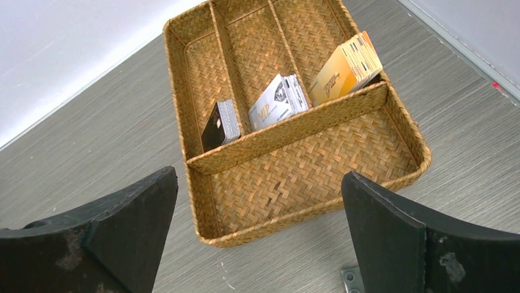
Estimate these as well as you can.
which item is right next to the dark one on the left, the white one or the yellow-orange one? the white one
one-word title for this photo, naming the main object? Basket
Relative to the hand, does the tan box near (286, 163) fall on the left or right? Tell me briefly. Easy: right.
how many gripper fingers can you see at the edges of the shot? There are two gripper fingers in view.
